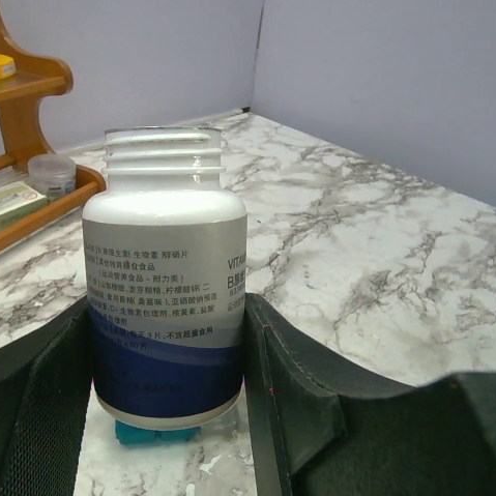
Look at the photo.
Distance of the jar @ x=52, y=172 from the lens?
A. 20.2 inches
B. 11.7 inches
A

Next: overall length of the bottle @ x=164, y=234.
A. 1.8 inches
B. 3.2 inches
B

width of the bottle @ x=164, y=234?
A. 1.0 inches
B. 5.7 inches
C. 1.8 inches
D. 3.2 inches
C

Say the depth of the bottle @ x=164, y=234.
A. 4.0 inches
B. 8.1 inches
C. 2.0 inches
A

